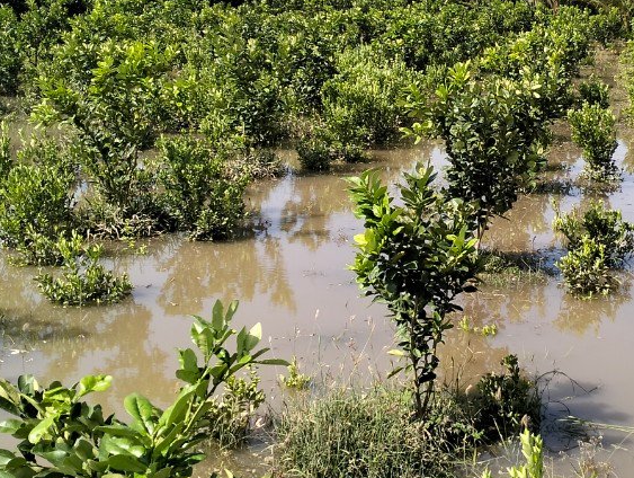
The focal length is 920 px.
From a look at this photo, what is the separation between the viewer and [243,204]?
11.3 meters

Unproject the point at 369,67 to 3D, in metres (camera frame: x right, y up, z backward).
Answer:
(0.98, 3.21, -17.01)

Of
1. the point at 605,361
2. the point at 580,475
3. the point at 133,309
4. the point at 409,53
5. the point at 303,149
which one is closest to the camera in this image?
the point at 580,475

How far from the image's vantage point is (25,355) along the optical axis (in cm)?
777

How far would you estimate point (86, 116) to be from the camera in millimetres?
11005

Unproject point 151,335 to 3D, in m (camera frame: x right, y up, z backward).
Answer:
(-1.37, -0.79, -8.22)

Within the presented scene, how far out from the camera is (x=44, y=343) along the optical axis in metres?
8.03

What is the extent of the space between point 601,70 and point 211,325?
23.9 meters

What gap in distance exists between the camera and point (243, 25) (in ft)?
62.5

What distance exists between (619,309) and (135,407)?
6.48 meters

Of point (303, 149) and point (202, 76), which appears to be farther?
point (202, 76)

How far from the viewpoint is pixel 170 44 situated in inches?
739

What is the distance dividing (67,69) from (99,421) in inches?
542

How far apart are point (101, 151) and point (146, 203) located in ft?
2.59

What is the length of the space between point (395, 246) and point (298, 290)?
3759 mm

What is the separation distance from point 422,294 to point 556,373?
196 centimetres

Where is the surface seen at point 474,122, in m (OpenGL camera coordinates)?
(1.45, 1.07, -8.31)

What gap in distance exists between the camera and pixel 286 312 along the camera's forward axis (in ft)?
28.3

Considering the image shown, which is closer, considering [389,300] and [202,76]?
[389,300]

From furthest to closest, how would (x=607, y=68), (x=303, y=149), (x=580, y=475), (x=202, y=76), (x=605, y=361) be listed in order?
(x=607, y=68) > (x=202, y=76) > (x=303, y=149) > (x=605, y=361) > (x=580, y=475)

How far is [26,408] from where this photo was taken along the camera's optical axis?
2868 mm

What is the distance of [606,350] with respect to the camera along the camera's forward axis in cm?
749

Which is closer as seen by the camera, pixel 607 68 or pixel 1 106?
pixel 1 106
